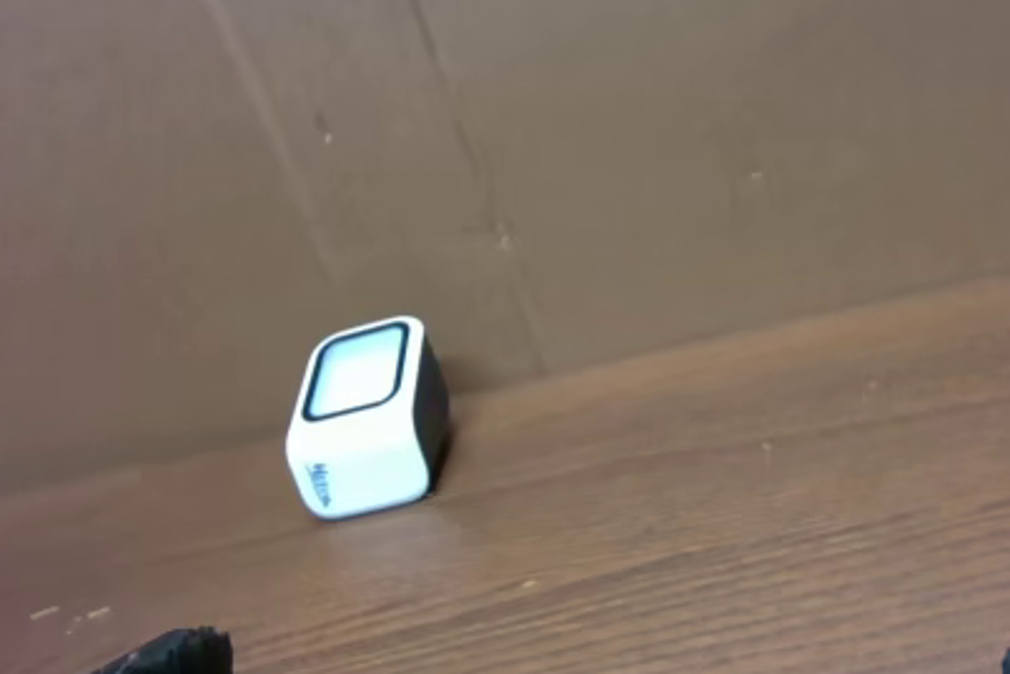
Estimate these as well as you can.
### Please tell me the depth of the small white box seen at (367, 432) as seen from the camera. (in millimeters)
I'd estimate 522 mm.

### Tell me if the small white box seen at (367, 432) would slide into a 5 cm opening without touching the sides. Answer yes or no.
no

